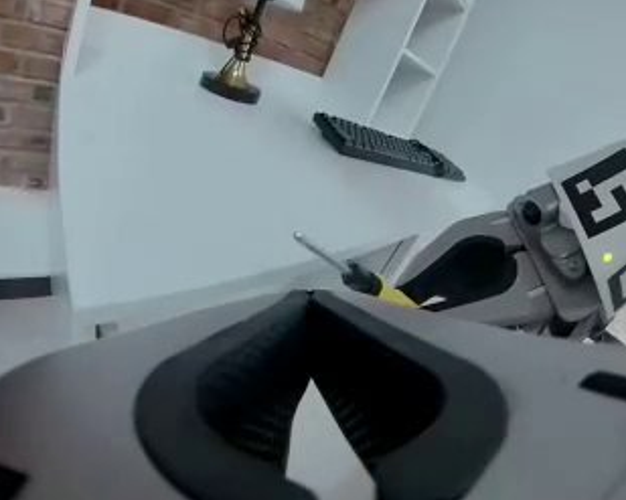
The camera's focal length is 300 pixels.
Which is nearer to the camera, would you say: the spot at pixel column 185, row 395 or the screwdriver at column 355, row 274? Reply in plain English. Comparing how far the spot at pixel column 185, row 395 and the screwdriver at column 355, row 274 are from the camera, the nearer is the spot at pixel column 185, row 395.
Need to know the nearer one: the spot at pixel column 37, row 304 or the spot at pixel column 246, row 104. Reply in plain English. Between the spot at pixel column 37, row 304 and the spot at pixel column 246, row 104, the lens is nearest to the spot at pixel column 246, row 104.
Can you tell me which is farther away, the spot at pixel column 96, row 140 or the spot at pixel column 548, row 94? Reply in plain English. Between the spot at pixel column 96, row 140 and the spot at pixel column 548, row 94, the more distant from the lens is the spot at pixel column 548, row 94.
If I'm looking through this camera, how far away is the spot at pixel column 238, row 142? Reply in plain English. The spot at pixel column 238, row 142 is at a depth of 14.8 in.
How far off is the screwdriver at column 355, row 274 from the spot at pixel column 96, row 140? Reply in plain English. Measured point to point, the spot at pixel column 96, row 140 and the screwdriver at column 355, row 274 are 10.0 in apart.
